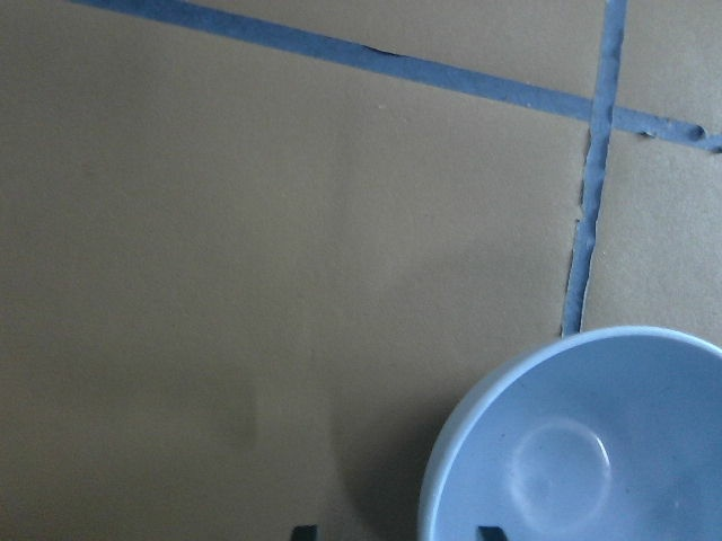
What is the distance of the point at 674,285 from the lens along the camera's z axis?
23.4cm

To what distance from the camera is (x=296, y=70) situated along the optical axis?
0.210 meters

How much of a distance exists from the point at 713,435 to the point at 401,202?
14.6 cm

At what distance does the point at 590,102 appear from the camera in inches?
9.09

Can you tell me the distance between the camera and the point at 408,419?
0.694 ft

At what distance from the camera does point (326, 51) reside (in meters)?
0.212

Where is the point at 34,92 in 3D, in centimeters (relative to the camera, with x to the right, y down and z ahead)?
(-12.2, -6.7, 19.5)

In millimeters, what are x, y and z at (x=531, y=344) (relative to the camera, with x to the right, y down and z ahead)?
(72, 30, 221)

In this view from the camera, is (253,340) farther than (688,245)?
No

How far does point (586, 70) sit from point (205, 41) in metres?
0.162

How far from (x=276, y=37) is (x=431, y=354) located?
5.58 inches

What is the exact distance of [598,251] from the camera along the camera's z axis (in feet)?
0.749

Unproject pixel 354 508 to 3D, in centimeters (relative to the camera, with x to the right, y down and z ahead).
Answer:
(-0.3, 9.3, 20.7)

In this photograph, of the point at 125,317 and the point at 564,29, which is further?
the point at 564,29

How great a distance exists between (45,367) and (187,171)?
0.089 metres

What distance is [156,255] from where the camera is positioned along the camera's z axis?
20.0cm

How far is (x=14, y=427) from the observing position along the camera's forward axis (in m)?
0.190

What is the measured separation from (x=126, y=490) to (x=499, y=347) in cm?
15.5

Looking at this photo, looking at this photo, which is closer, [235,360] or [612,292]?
[235,360]

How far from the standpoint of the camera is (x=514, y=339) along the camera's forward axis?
8.66 inches

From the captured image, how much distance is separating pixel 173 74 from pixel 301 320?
0.107 m
